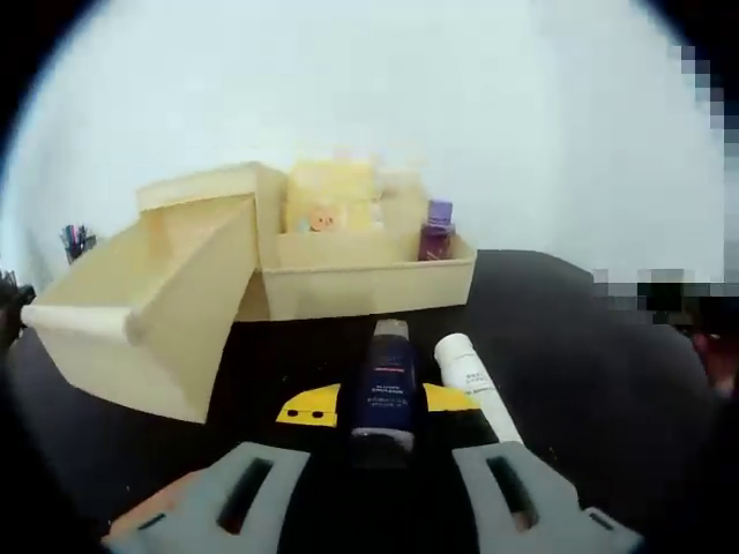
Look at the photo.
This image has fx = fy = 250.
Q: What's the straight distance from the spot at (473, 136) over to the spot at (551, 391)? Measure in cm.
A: 45.3
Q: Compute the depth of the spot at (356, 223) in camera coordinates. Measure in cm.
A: 31.2
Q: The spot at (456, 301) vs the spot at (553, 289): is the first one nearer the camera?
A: Yes.
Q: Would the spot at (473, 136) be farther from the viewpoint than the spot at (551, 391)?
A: Yes.
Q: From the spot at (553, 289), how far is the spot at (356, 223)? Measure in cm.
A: 32.1
